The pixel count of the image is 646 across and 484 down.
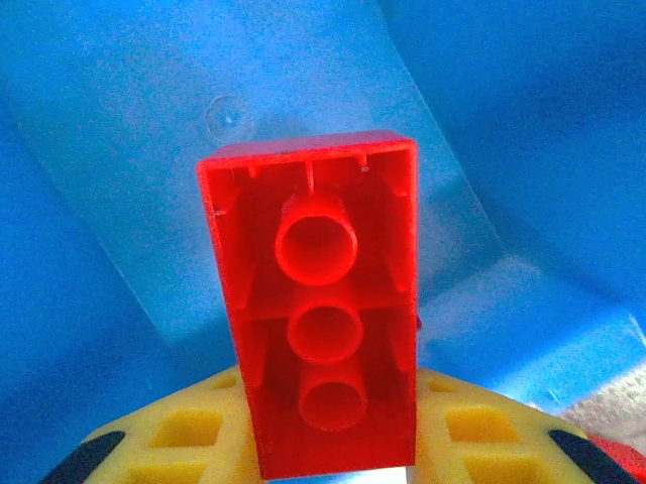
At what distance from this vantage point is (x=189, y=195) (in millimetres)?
140

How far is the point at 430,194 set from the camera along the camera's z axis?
0.465ft

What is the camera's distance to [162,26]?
0.134 metres

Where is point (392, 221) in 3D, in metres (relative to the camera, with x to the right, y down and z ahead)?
(0.011, -0.004, 0.068)

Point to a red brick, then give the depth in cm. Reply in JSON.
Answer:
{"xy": [323, 323], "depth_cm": 7.5}

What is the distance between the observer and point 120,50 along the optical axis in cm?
13.4

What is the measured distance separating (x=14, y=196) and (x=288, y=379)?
4.30 inches

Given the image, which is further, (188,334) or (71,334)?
(188,334)

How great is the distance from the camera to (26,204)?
125mm

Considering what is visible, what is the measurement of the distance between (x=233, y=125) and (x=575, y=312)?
0.119m

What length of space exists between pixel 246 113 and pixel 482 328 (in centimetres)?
10.5

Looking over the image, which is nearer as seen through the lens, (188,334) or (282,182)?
(282,182)

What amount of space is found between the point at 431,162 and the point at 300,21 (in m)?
0.066

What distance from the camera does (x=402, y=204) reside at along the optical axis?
65 mm

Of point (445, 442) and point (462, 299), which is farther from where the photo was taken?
point (462, 299)

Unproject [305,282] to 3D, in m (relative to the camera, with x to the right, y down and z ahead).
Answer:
(-0.004, 0.007, 0.066)

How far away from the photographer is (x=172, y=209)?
0.462ft

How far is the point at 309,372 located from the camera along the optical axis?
0.240 ft
